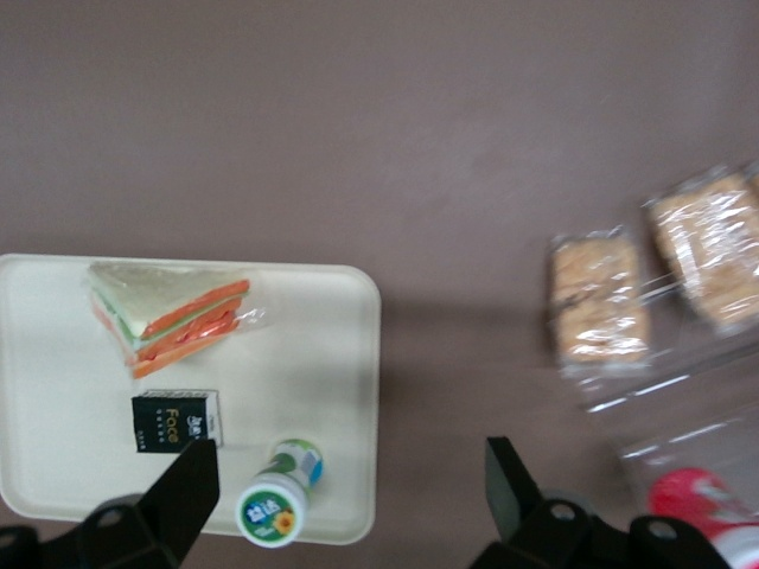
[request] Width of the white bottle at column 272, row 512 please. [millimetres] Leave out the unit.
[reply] 43
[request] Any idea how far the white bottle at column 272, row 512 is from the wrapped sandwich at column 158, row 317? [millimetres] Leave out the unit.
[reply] 168
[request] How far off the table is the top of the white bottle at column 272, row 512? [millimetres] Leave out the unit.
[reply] 114
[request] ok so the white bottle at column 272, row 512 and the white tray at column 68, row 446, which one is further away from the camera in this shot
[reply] white tray
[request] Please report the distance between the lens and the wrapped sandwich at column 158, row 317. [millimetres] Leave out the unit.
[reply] 345
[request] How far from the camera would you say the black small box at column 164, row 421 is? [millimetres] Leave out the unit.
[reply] 413
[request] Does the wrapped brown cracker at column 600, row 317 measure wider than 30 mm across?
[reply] Yes.
